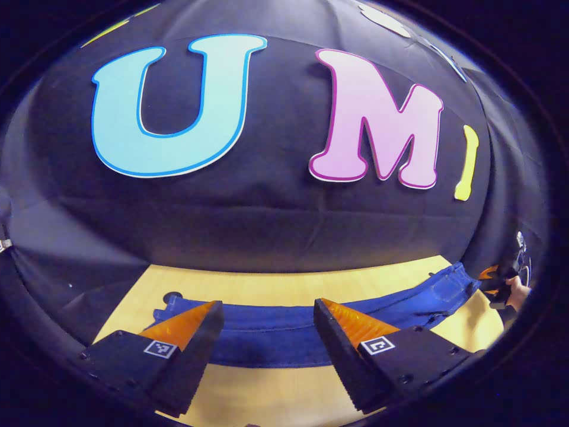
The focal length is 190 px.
<question>Could you estimate how far the point at (263,225) is from the camera? A rough figure will do. Tell me briefly.</question>
<answer>About 383 mm from the camera.</answer>
<question>How do the point at (325,297) and the point at (205,110) compare, which is closer to the camera? Answer in a sentence.</question>
<answer>The point at (205,110) is in front.</answer>
<question>Depth comparison between the point at (169,242) and the point at (333,163): which is farther? Answer in a sentence.</question>
<answer>I think the point at (169,242).</answer>
